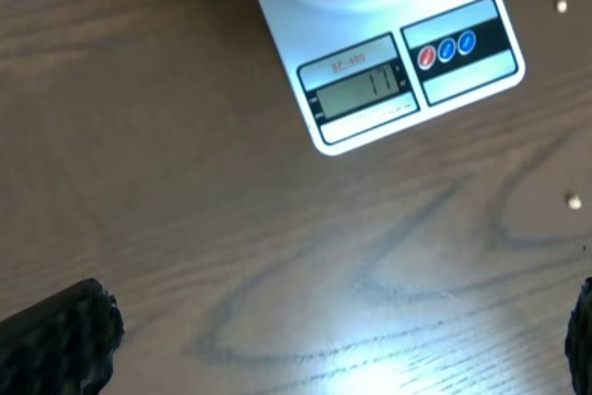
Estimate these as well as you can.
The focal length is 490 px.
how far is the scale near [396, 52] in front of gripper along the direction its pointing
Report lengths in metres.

0.24

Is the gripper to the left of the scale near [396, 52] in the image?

Yes

